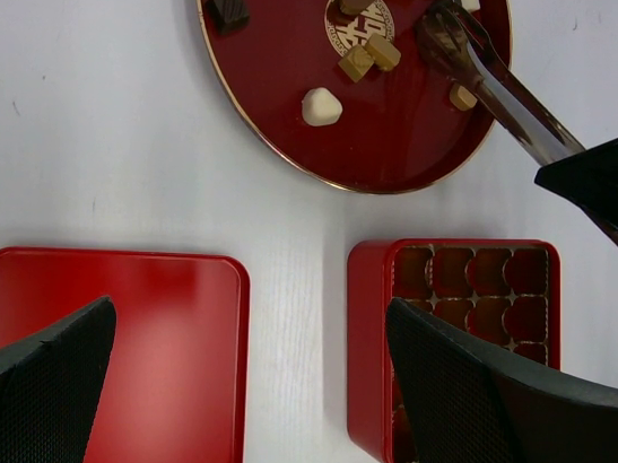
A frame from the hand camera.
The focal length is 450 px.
1. Is the red lid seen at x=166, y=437's pixel x-coordinate greater than half the image width?
1. no 2. yes
1
2. Judging by the camera image, is 'the gripper is not to the left of the red lid' false or true?
1. true 2. false
1
